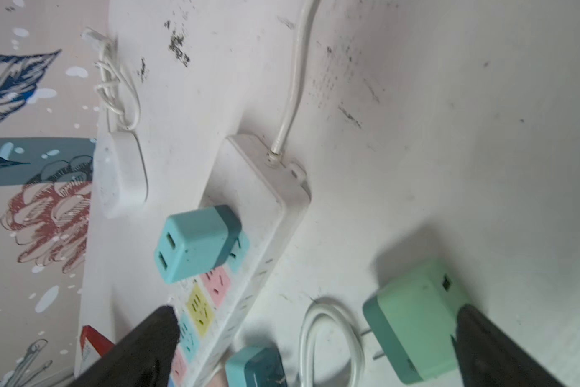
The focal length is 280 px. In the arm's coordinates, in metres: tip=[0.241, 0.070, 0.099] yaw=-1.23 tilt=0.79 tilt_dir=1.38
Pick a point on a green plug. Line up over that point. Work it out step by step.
Green plug: pixel (416, 319)
Going straight down, the gripper lands at: (413, 240)
Offset right in the image ≈ 0.013 m
Offset up in the image ≈ -0.026 m
Image right, in the arm's axes = (cos(yaw), sin(yaw)) = (cos(-1.23), sin(-1.23)) = (0.334, -0.942)
Image up, in the arm's axes = (-sin(yaw), cos(yaw)) = (0.942, 0.334)
Move = offset right * image right + offset up * image up = 0.013 * (0.334, -0.942) + (-0.026) * (0.942, 0.334) = (-0.020, -0.021) m
Target = tip + move = (0.241, 0.070) + (-0.020, -0.021) = (0.221, 0.049) m
Length of the move = sqrt((-0.020)^2 + (-0.021)^2) = 0.029 m
Lined up already (within 0.02 m)? 0.029 >= 0.02, so no
